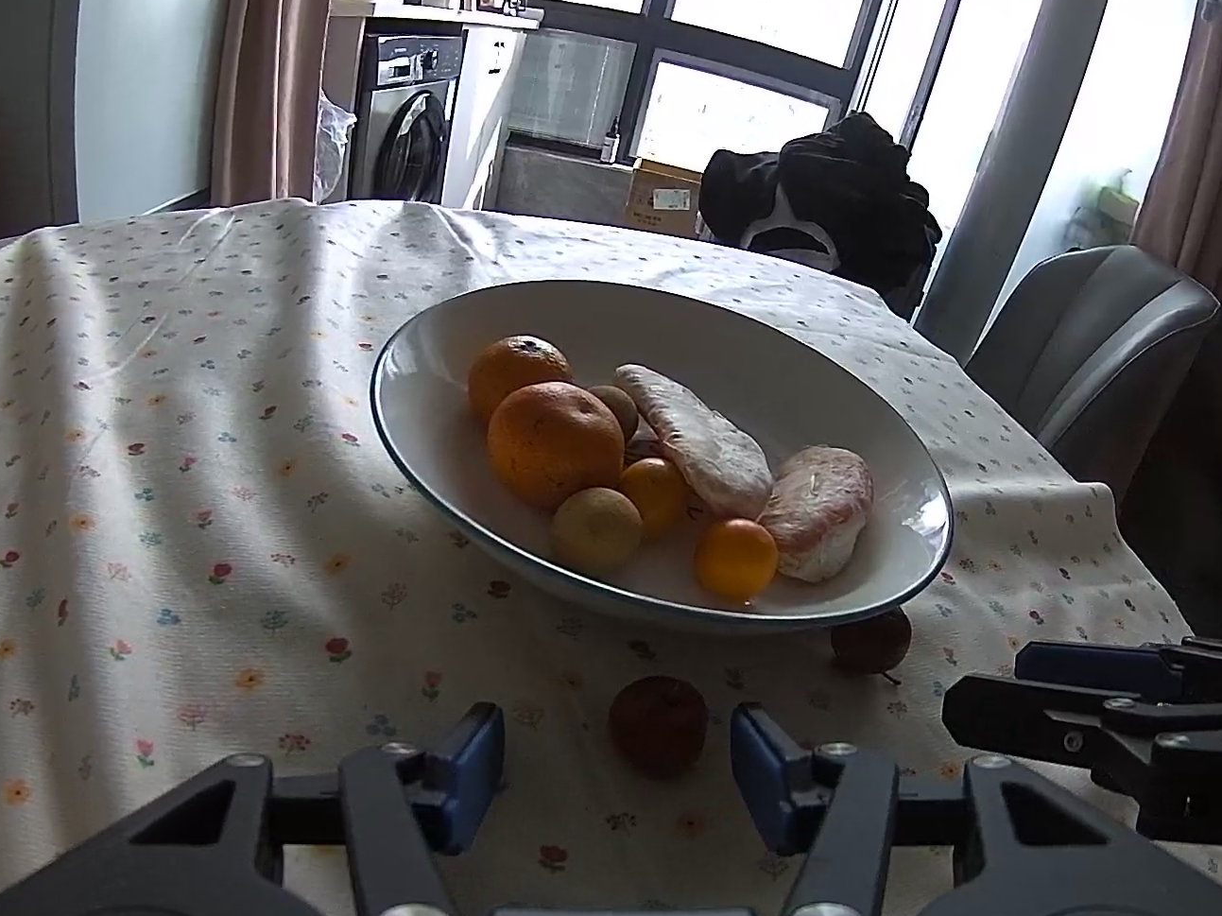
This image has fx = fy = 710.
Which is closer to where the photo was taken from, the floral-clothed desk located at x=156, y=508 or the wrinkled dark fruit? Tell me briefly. The wrinkled dark fruit is closest.
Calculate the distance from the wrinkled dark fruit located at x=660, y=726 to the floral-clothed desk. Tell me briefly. Around 17.6cm.
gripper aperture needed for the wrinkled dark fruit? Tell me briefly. Around 2.5cm across.
